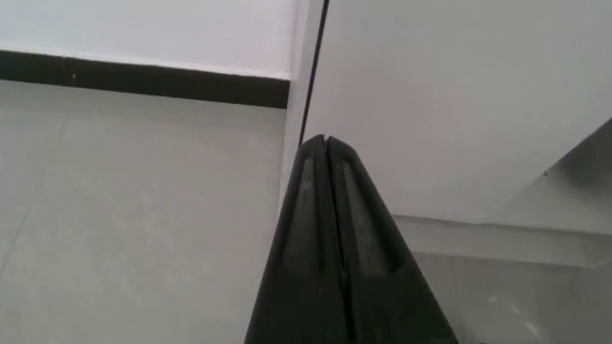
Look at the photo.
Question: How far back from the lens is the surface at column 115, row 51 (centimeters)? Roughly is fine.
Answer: 67cm

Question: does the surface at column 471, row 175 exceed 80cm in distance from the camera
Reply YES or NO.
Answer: NO

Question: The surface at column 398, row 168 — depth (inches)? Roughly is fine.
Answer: 18in

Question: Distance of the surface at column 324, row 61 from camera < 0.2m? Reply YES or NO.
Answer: NO

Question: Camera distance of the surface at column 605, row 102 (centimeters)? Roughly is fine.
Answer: 35cm

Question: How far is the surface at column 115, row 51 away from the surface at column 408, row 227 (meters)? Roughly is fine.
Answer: 0.57m

